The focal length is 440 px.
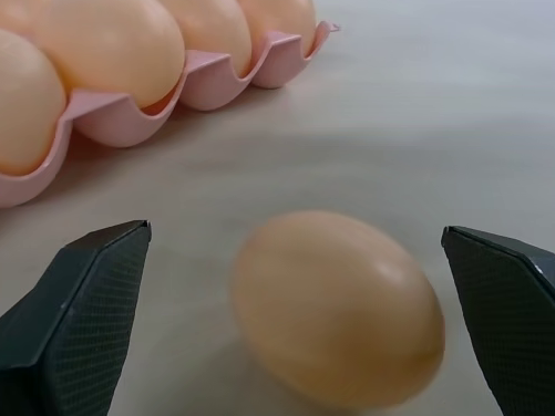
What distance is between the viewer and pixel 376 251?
0.095m

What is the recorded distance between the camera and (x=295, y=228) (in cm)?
10.1

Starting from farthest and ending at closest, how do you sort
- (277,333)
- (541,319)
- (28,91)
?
(28,91)
(277,333)
(541,319)

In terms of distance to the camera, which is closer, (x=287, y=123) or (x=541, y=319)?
(x=541, y=319)

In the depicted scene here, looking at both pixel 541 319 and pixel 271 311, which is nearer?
pixel 541 319

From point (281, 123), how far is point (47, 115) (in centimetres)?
10.1

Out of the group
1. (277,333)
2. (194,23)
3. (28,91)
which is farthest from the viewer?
(194,23)

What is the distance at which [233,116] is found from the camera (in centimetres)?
20.2

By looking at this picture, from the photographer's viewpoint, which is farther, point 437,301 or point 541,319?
point 437,301

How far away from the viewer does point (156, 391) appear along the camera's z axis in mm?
99

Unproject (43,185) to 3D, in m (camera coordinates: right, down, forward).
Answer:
(-0.073, -0.007, 0.135)

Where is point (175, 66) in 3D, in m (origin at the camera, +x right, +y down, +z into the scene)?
(-0.035, -0.049, 0.150)

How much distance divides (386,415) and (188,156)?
4.65 inches

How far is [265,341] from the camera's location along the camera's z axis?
0.314 ft

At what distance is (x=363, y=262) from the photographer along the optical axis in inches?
3.62

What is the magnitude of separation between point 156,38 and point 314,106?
0.091 metres

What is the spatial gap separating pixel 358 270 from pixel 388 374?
21 mm

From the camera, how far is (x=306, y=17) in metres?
0.196

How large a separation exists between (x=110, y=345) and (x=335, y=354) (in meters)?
0.043

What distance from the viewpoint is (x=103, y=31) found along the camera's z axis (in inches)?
5.39

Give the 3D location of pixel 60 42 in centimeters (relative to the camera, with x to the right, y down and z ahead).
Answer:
(-7.0, -5.3, 13.8)

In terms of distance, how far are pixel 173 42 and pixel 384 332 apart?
117 millimetres

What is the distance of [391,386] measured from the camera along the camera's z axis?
0.087m
